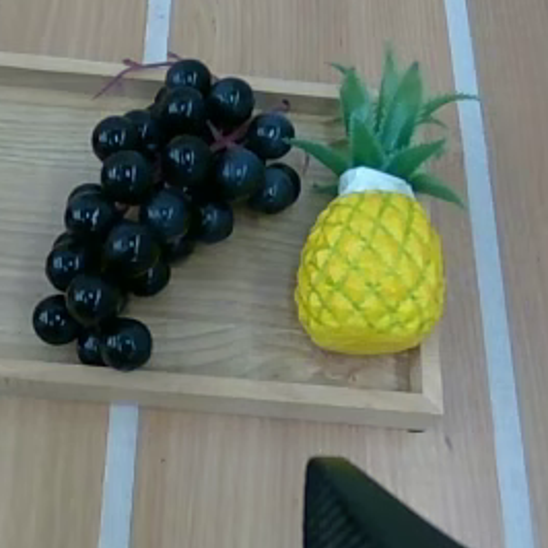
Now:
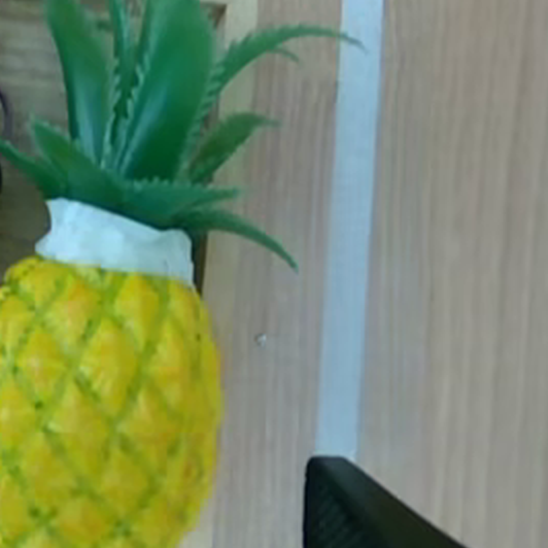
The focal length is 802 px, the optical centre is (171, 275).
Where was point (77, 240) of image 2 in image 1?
[364, 182]
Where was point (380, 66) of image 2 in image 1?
[485, 143]
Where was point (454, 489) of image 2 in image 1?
out of view
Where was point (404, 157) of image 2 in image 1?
[508, 187]
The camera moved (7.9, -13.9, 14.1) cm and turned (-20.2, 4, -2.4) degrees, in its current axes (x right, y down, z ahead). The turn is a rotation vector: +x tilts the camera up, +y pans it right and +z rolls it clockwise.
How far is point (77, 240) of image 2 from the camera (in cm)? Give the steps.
Match in image 1: (364, 182)
Lens distortion: small
Without the rotation = (364, 182) rotated by (20.2, -4, 2.4) degrees = (333, -118)
Parallax in y = -118 − 240 = -358 px
Pixels from centre = -118 − 275 = -393 px
Depth = (focal length × move down − pixels from centre × move ahead) / parallax = (802 × (-13.9) − (-393) × 14.1) / (-358) = (-11147.8 − (-5541.3)) / (-358) = -5606.5 / (-358) = 15.7 cm
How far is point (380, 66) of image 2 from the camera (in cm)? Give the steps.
Match in image 1: (485, 143)
Lens distortion: small
Without the rotation = (485, 143) rotated by (20.2, -4, 2.4) degrees = (469, -157)
Parallax in y = -157 − 66 = -223 px
Pixels from centre = -157 − 275 = -432 px
Depth = (focal length × move down − pixels from centre × move ahead) / parallax = (802 × (-13.9) − (-432) × 14.1) / (-223) = (-11147.8 − (-6091.2)) / (-223) = -5056.6 / (-223) = 22.7 cm
